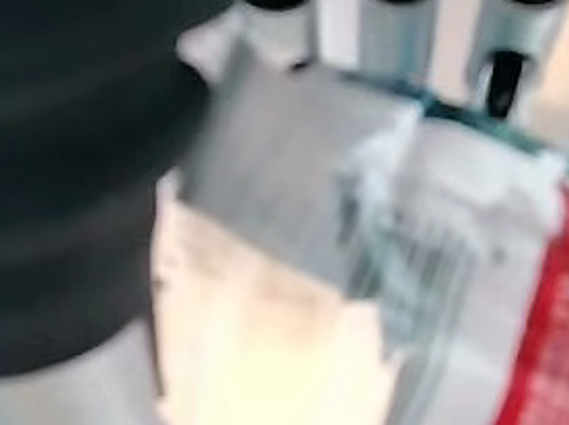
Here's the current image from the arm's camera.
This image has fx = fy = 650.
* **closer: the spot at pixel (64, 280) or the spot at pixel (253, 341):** the spot at pixel (64, 280)
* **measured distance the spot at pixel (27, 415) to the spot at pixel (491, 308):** 6.0 centimetres
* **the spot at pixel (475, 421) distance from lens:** 8.5 centimetres
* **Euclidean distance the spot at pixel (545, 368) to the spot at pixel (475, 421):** 1.2 centimetres
